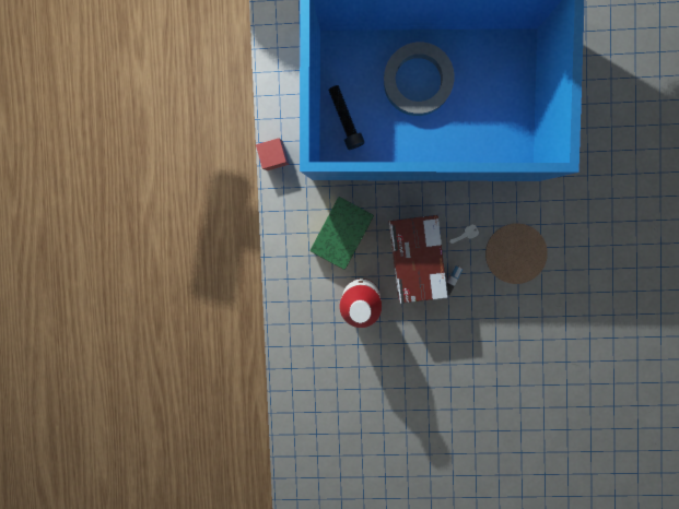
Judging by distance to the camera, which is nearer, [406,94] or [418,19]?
[418,19]

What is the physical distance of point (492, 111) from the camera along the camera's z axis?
906 mm

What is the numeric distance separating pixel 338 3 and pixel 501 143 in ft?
1.124

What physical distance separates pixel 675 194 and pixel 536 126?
25.7 centimetres

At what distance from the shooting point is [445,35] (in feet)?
2.962

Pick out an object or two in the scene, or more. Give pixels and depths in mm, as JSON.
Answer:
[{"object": "bolt", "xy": [346, 119], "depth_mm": 896}, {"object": "sponge", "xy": [341, 233], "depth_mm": 898}, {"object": "box", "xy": [418, 259], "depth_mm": 856}]

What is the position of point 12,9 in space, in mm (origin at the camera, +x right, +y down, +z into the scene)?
(-1025, -769, 1730)

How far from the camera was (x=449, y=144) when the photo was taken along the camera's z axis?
2.996 feet

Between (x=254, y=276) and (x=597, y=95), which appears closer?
(x=597, y=95)

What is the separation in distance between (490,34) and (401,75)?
158 mm

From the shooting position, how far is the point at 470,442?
94.5 centimetres

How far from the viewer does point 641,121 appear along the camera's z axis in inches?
35.32

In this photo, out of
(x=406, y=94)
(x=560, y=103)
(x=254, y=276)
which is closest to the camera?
(x=560, y=103)

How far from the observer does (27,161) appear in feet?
5.764

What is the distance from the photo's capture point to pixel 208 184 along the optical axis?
5.675ft

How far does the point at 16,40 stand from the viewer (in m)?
1.735

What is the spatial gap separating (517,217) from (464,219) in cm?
8.9

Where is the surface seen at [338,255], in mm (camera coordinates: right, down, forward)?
(-2, 1, 901)
